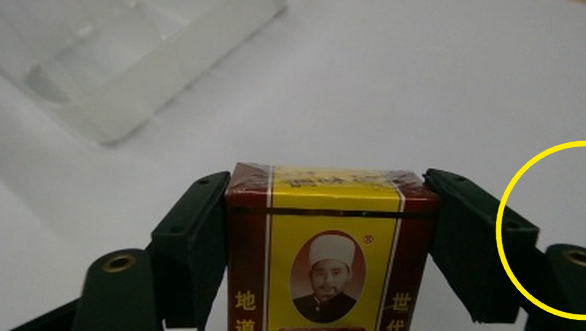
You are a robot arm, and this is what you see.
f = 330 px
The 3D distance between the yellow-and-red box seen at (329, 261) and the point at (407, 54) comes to 24.3 cm.
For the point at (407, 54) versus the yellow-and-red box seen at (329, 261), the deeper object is the point at (407, 54).
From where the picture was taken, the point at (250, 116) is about 24.7 cm away.
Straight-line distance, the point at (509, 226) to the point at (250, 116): 20.3 cm.
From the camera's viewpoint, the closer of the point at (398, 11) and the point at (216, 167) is the point at (216, 167).
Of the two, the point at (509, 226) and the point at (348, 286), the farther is the point at (348, 286).
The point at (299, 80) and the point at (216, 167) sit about 9.9 cm from each other.
